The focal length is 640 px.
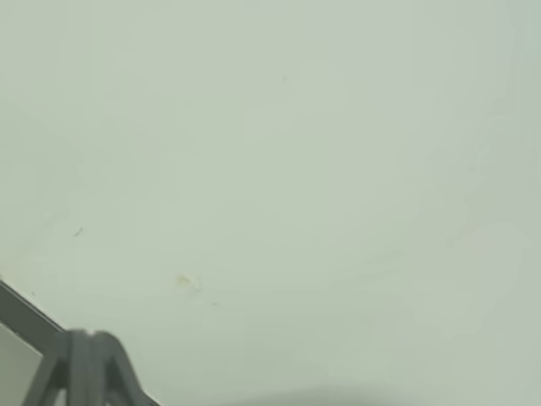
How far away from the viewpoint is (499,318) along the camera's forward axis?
75.3cm

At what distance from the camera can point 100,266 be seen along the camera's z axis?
69.6 centimetres

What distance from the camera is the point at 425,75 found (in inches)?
24.48

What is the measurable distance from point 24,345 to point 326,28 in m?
0.481

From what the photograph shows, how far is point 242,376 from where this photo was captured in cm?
78.5

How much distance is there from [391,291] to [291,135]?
21.0 centimetres

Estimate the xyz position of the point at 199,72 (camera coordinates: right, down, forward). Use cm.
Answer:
(-6.3, -11.4, 60.3)

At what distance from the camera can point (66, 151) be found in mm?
626

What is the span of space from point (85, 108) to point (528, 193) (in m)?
0.415

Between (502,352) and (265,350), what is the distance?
0.823 feet

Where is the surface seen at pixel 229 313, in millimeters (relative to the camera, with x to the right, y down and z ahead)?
(-42, 124, 736)

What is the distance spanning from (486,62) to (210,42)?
0.226 m

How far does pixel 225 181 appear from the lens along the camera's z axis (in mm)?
655

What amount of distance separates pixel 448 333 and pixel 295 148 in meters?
0.280

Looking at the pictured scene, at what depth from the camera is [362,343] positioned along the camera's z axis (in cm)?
76.4

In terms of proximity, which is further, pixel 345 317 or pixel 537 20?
pixel 345 317

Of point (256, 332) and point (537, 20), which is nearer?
point (537, 20)

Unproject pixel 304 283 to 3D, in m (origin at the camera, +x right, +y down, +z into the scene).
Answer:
(0.036, 0.087, 0.720)

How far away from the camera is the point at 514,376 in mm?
791

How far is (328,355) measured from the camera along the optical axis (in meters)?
0.770
